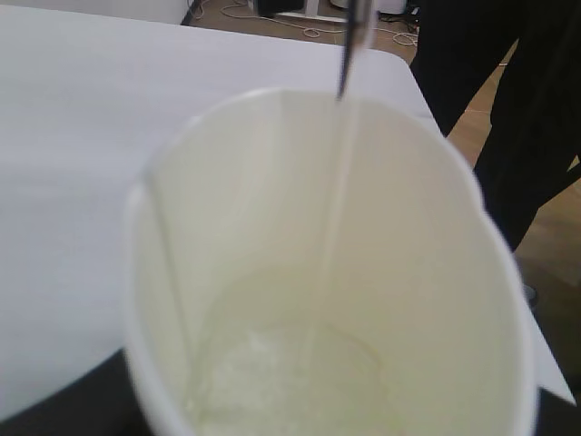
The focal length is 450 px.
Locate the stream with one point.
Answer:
[337,210]

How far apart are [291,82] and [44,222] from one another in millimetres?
223

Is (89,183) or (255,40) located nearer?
(89,183)

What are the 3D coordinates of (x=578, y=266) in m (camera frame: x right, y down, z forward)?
(0.786, 0.173, 1.230)

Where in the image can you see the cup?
(364, 272)

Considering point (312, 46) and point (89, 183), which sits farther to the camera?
point (312, 46)

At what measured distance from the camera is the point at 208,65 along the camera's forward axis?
1.235 feet

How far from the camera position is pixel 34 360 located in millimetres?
167

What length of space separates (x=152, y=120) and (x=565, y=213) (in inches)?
57.62

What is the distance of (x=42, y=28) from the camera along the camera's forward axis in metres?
0.390

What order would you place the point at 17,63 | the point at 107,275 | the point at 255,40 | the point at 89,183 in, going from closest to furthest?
the point at 107,275, the point at 89,183, the point at 17,63, the point at 255,40

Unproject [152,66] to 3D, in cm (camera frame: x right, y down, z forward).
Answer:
(-11.2, -11.0, 36.2)

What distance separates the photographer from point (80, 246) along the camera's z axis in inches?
8.27

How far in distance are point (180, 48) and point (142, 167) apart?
0.177m

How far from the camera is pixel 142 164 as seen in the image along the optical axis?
0.263m

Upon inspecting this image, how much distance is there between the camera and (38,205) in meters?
0.227

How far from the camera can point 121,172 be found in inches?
10.07

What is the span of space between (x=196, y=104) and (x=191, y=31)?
0.141 meters

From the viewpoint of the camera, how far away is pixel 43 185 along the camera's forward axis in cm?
23.9
